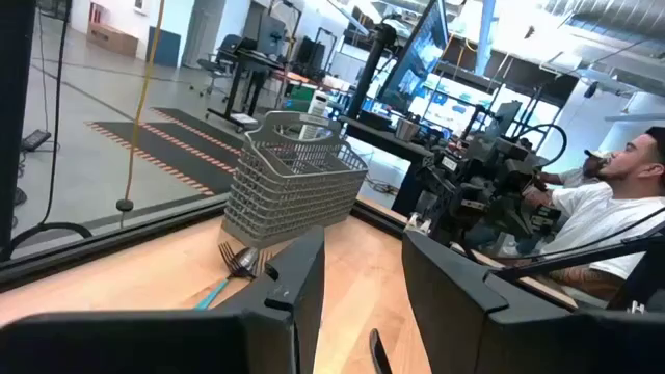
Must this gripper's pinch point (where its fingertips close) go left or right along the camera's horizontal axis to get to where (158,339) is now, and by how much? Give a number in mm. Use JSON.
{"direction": "left", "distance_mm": 29}

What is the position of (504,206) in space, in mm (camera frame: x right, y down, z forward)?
(282, 26, 559)

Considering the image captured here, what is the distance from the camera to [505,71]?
4596mm

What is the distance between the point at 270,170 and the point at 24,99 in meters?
1.222

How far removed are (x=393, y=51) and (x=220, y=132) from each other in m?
3.106

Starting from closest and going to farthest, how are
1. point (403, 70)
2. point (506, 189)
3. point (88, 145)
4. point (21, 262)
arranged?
point (21, 262)
point (506, 189)
point (403, 70)
point (88, 145)

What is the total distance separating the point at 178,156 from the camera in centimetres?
295.6

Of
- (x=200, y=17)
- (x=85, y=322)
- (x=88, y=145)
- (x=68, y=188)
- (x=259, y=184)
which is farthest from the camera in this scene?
(x=200, y=17)

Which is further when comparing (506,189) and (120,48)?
(120,48)

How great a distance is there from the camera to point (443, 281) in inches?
2.98

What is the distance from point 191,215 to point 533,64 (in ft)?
17.300

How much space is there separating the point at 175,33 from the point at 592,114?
20.917 feet

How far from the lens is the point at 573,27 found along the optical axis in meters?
3.771

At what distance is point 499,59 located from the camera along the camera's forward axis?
4.588 m

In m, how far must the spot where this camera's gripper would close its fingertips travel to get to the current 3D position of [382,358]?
0.349

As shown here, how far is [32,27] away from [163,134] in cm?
234.0

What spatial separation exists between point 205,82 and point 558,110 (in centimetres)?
540.5

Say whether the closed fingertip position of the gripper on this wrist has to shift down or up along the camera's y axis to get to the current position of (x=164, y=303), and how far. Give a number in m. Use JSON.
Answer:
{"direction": "down", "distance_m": 0.104}

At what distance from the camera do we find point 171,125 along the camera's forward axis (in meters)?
3.667

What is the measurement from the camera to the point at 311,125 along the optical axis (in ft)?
2.051

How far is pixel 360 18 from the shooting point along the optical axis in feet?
15.888

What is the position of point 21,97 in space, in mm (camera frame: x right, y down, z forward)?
(-1063, -316, 1129)

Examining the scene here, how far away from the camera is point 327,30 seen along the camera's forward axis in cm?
471.0

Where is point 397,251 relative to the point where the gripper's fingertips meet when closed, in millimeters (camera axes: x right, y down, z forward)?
(121, 111, 600)

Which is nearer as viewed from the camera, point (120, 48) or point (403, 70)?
point (403, 70)

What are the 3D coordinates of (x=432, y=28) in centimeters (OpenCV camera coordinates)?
(38.1, -63.3, 131.0)

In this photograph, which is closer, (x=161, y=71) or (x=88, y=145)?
(x=88, y=145)
